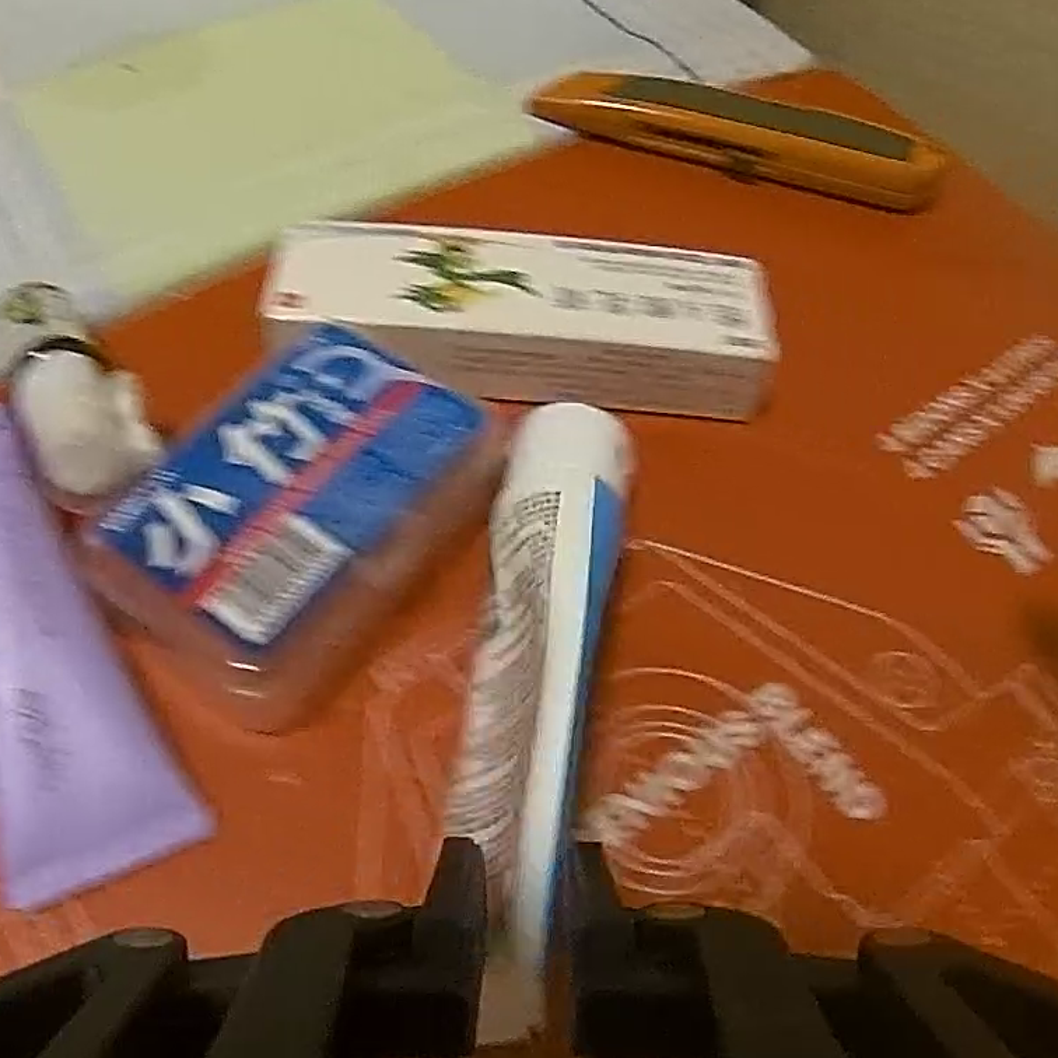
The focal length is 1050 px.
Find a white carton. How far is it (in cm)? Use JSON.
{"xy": [540, 316], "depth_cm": 24.7}
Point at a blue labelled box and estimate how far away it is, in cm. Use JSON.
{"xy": [290, 503], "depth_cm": 20.6}
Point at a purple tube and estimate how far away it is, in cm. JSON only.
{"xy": [39, 673], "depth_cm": 19.6}
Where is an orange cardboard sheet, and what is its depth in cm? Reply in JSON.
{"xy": [976, 729], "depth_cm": 23.3}
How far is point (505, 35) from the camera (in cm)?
35.5
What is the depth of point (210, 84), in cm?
32.1
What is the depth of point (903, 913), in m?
0.209
